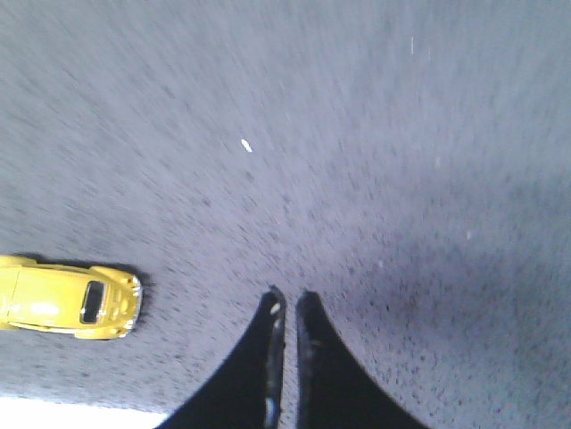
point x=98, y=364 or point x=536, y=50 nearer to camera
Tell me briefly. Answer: point x=98, y=364
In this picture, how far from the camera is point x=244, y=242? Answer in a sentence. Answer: I'd estimate 32.3 cm.
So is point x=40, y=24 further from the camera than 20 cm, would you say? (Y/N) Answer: Y.
